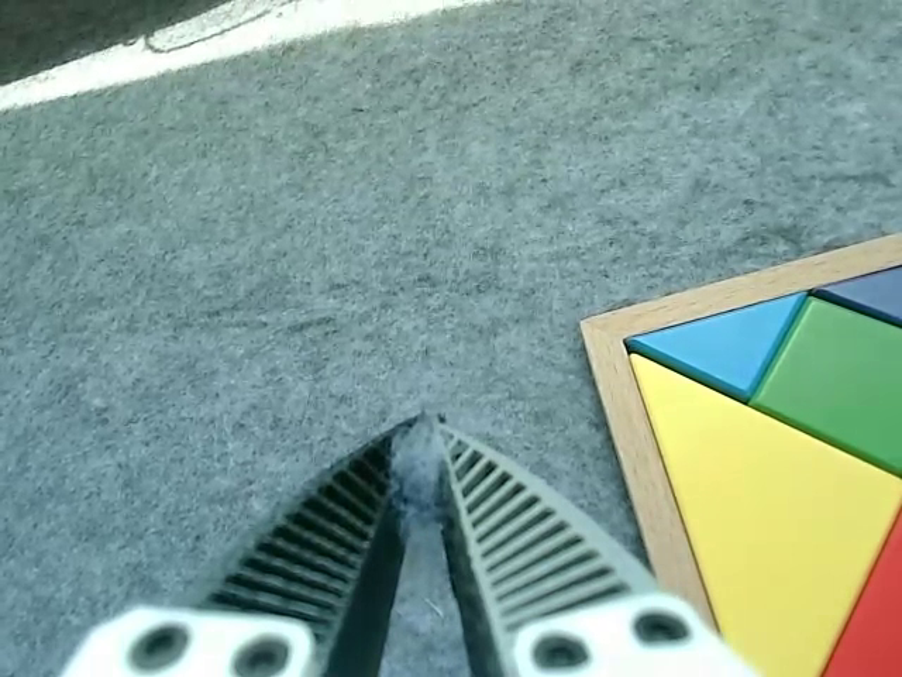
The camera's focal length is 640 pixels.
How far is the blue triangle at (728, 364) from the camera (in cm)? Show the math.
Real size ≈ 2.3 cm
Endpoints: (715, 316), (737, 398)
Apparent size = √((737 - 715)² + (398 - 316)²) = 85 px
Depth = focal length × real size / apparent size = 640 × 2.3 / 85 = 17.3 cm
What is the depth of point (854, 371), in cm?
15.6
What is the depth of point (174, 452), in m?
0.213
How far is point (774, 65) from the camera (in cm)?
21.2
